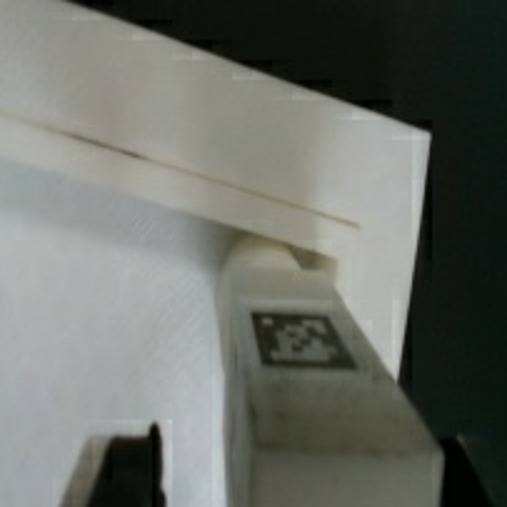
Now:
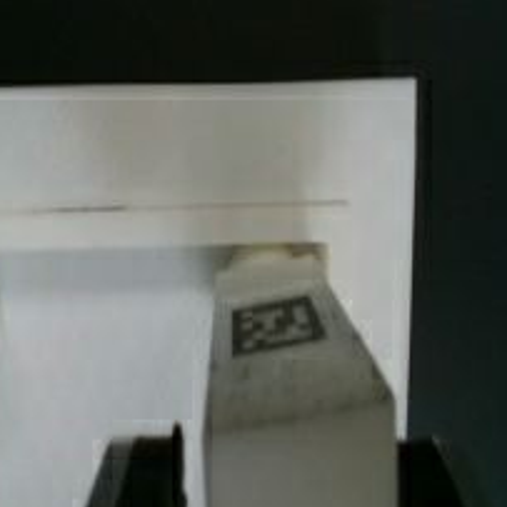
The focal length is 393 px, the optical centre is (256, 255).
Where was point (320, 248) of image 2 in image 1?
[330, 262]
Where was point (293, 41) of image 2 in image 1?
[315, 55]
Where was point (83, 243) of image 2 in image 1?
[94, 174]
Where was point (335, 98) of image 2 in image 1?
[359, 124]
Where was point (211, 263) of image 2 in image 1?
[211, 241]
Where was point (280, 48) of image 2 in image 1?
[303, 57]
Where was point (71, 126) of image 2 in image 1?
[97, 49]
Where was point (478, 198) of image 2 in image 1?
[461, 265]
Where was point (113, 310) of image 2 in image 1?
[105, 255]
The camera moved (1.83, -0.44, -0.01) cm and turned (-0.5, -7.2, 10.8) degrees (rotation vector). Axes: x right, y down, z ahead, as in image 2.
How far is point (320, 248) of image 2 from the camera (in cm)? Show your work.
In image 1: (330, 262)
Lens distortion: small
Without the rotation = (330, 262) rotated by (0.5, 7.2, -10.8) degrees = (382, 240)
Disparity in x = 382 - 320 = 62 px
Pixels from centre = 382 - 256 = 126 px
Depth = (focal length * move right - pixels from centre * move ahead) / disparity = (393 * 1.83 - 126 * (-0.01)) / 62 = (719.19 - (-1.26)) / 62 = 720.45 / 62 = 11.6 cm
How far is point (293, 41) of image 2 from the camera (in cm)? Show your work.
In image 1: (315, 55)
Lens distortion: small, but non-square pixels can throw off triangulation
Estimated depth: about 14.2 cm
